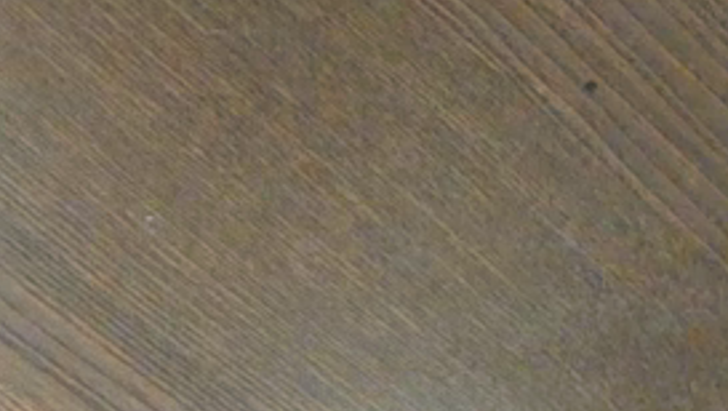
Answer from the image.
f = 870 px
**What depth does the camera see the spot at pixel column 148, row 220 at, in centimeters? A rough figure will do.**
Around 26 cm.

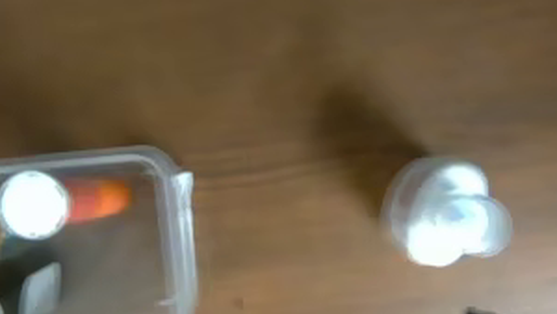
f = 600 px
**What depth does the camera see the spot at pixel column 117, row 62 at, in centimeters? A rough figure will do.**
Around 45 cm.

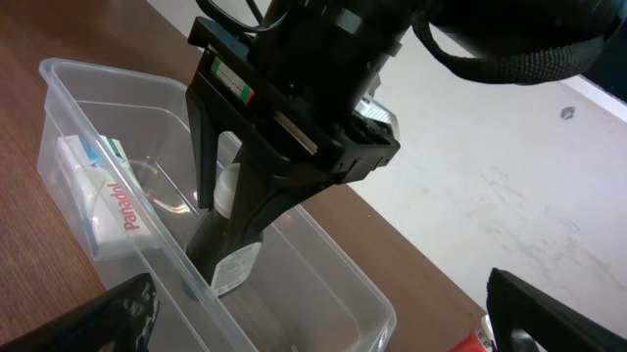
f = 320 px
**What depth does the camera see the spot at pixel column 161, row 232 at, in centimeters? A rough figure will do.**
Around 18 cm.

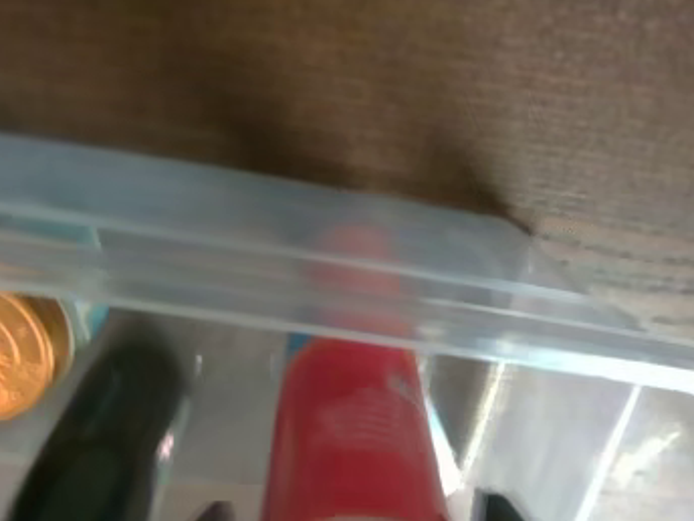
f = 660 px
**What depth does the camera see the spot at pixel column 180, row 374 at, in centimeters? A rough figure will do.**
Around 21 cm.

